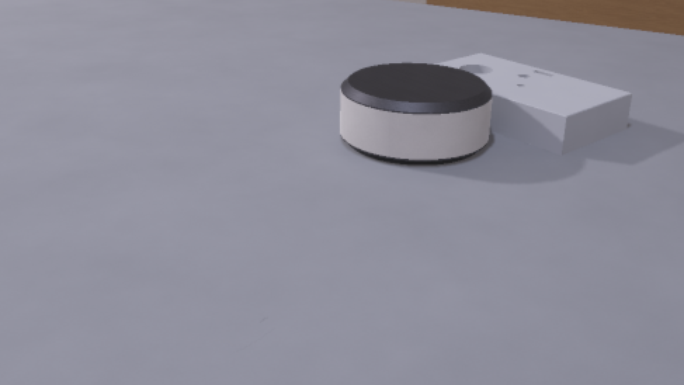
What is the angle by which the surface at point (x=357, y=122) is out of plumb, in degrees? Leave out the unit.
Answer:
0
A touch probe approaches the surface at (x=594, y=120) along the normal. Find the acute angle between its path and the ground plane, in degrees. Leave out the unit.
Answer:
0
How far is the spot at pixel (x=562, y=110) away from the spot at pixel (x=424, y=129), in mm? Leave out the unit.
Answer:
86
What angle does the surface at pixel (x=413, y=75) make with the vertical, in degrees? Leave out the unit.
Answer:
90
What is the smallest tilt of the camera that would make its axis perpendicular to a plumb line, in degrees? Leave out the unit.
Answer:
25
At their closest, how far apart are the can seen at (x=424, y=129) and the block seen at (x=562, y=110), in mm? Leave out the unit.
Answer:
4
